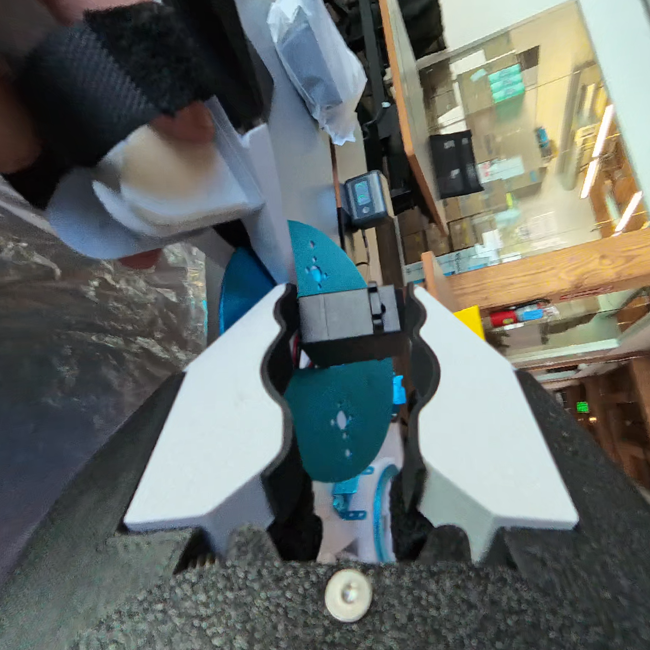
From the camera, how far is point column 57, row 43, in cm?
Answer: 8.3 centimeters
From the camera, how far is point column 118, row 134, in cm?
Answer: 9.2 centimeters
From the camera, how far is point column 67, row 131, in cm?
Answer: 9.3 centimeters
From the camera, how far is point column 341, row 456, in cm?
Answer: 16.7 centimeters
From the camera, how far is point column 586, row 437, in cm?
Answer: 7.1 centimeters
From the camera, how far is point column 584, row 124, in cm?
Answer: 399.6 centimeters
